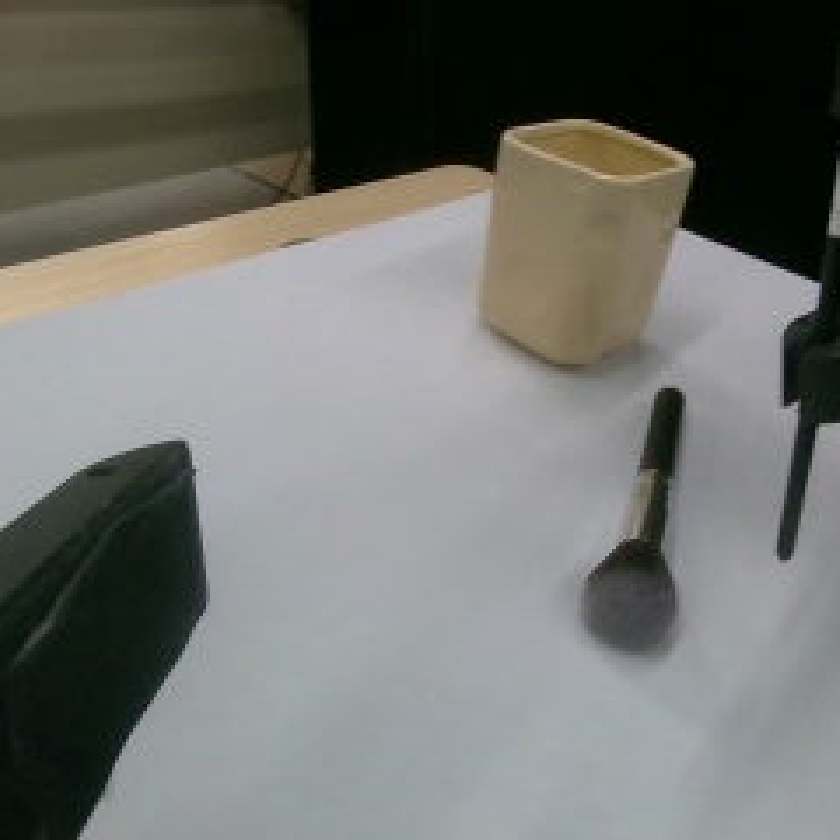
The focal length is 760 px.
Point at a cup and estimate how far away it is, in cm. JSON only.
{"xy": [593, 183], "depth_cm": 35.1}
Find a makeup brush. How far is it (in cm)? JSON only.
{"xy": [628, 586], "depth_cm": 26.4}
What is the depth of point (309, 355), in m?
0.39
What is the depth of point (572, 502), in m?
0.33
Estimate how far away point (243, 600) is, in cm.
26.5
